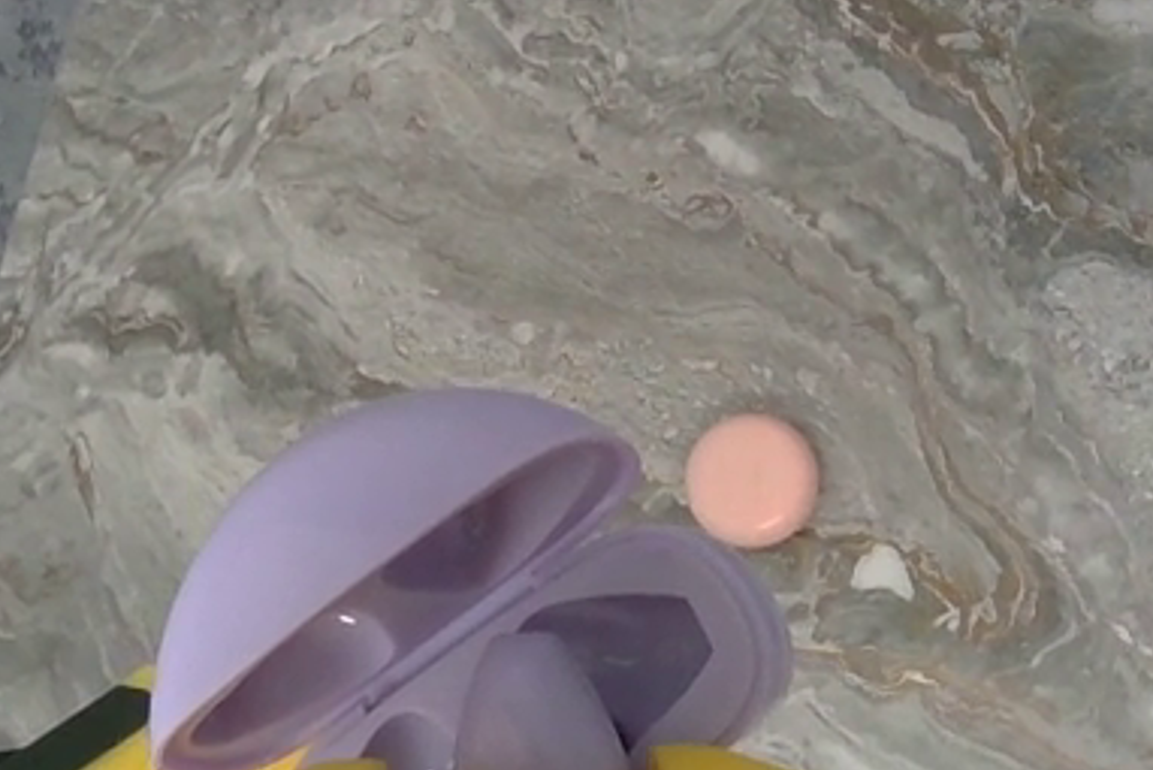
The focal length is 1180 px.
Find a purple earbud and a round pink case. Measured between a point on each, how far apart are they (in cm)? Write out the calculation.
Purple earbud: pixel (541, 738), depth: about 9.2 cm
Round pink case: pixel (753, 481), depth: about 42.8 cm
Offset in the image plane: about 8.8 cm
Depth offset = 42.8 - 9.2 = 33.6 cm
Straight-line distance = sqrt(offset in the image plane^2 + depth offset^2) = sqrt(8.8^2 + 33.6^2) = 34.7 cm
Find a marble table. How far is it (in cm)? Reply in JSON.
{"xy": [1045, 89], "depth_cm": 43.1}
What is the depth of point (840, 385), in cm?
44.1
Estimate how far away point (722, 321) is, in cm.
46.9
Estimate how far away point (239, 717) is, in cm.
9.7
